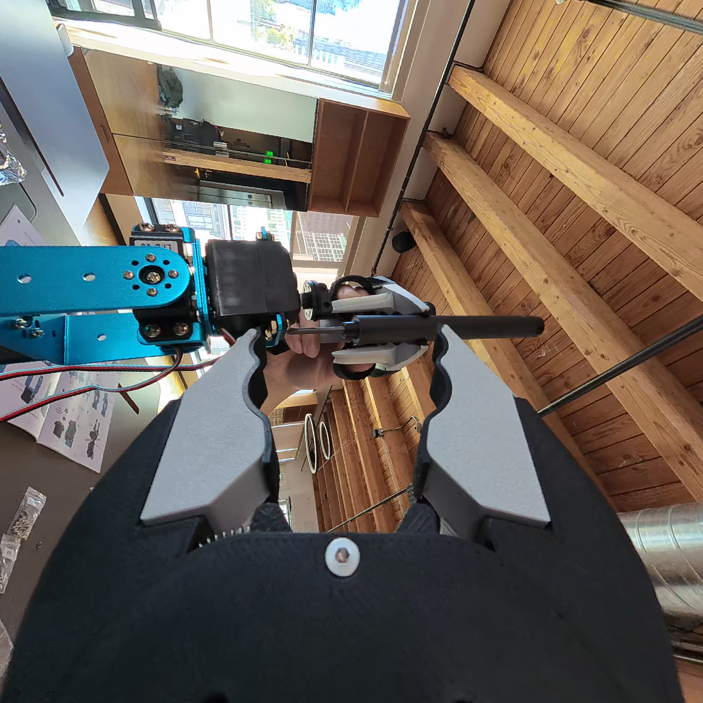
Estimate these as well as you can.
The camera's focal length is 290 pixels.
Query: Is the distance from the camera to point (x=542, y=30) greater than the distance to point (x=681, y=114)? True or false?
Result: True
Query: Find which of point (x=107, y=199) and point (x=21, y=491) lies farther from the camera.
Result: point (x=107, y=199)
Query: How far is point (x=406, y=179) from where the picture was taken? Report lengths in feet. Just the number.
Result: 9.6
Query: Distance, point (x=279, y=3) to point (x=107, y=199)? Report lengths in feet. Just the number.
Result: 7.7
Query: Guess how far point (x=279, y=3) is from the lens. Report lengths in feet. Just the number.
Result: 7.6
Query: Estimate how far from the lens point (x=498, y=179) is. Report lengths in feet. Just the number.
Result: 8.4
